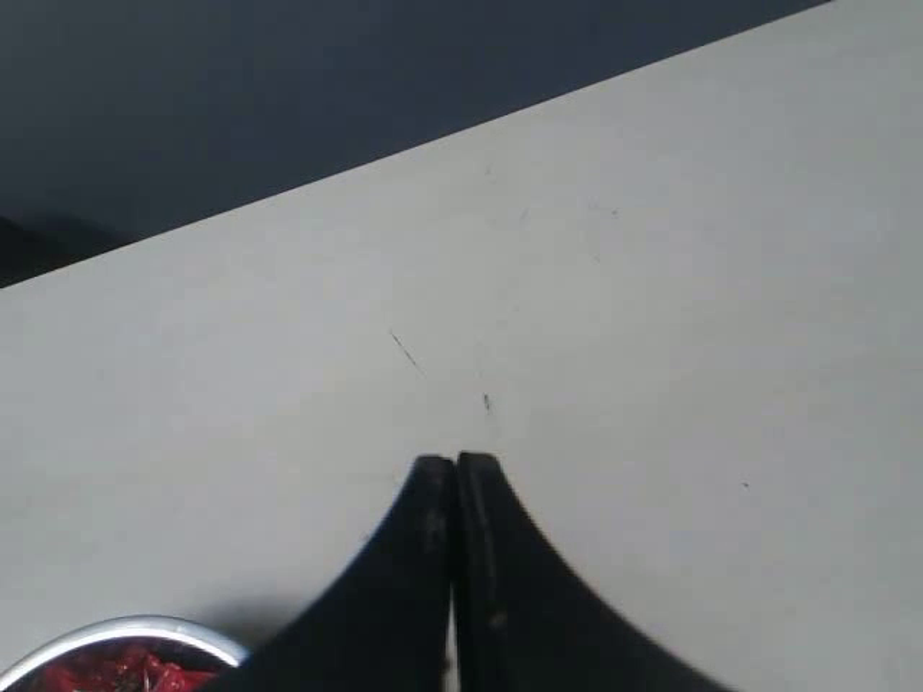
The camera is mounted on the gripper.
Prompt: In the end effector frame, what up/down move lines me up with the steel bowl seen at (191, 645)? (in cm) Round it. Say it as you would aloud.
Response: down: fifteen centimetres

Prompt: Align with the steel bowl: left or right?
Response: left

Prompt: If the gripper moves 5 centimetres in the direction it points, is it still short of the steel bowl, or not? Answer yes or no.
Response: yes

